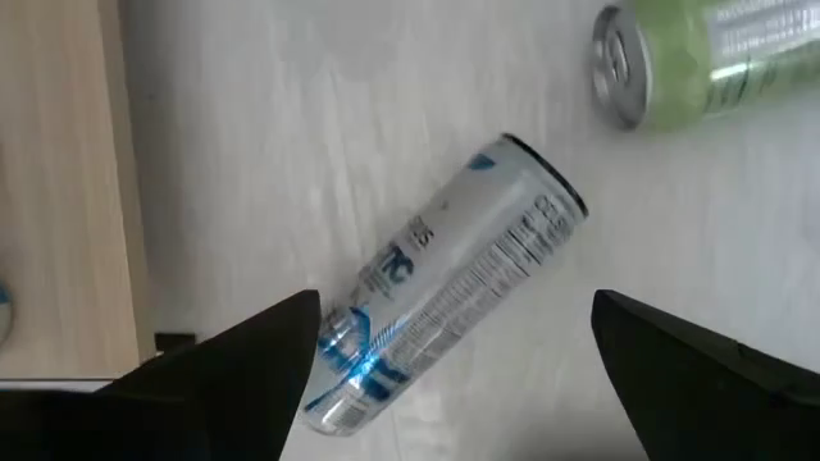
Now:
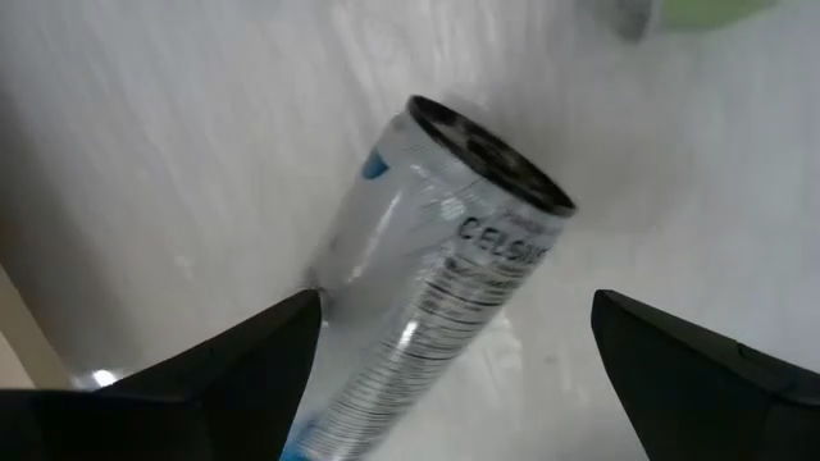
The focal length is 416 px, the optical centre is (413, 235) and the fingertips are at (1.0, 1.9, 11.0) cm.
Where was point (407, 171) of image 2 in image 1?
[508, 165]
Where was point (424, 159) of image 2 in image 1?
[520, 160]
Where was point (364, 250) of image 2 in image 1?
[466, 208]
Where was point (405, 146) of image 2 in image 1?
[506, 153]
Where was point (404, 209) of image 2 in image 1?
[501, 185]
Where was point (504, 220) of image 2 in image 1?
[558, 203]
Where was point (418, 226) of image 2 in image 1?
[510, 195]
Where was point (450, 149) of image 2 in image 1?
[535, 157]
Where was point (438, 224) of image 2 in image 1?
[523, 195]
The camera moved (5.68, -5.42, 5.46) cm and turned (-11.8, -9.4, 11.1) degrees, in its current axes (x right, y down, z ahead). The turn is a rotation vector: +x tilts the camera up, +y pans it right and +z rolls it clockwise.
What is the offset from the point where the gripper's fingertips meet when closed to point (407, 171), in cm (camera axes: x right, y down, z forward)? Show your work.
Match in image 1: (508, 165)
Lens distortion: small
Without the rotation = (508, 165) rotated by (11.8, 9.4, -11.1) degrees = (566, 40)
Disparity in x = 566 − 407 = 159 px
Pixels from centre = 566 − 413 = 153 px
Depth = (focal length × move right − pixels from centre × move ahead) / disparity = (416 × 5.68 − 153 × 5.46) / 159 = (2362.88 − 835.38) / 159 = 1527.5 / 159 = 9.6 cm
Right of the camera = (x − centre x) × depth / focal length = (407 − 413) × 9.6 / 416 = -0.1 cm
Down from the camera = (y − centre y) × depth / focal length = (171 − 235) × 9.6 / 416 = -1.5 cm
Offset = (right, down, depth) − fingertips = (-0.1, -1.5, 9.6) − (1.0, 1.9, 11.0) = (-1.1, -3.4, -1.4) cm
Between the fingers? no
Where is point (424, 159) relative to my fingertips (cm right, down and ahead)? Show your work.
Match in image 1: (520, 160)
Lens distortion: small
Without the rotation = (520, 160) rotated by (11.8, 9.4, -11.1) degrees = (579, 30)
Disparity in x = 579 − 424 = 155 px
Pixels from centre = 579 − 413 = 166 px
Depth = (focal length × move right − pixels from centre × move ahead) / disparity = (416 × 5.68 − 166 × 5.46) / 155 = (2362.88 − 906.36) / 155 = 1456.52 / 155 = 9.4 cm
Right of the camera = (x − centre x) × depth / focal length = (424 − 413) × 9.4 / 416 = 0.2 cm
Down from the camera = (y − centre y) × depth / focal length = (159 − 235) × 9.4 / 416 = -1.7 cm
Offset = (right, down, depth) − fingertips = (0.2, -1.7, 9.4) − (1.0, 1.9, 11.0) = (-0.8, -3.6, -1.6) cm
Between the fingers? no
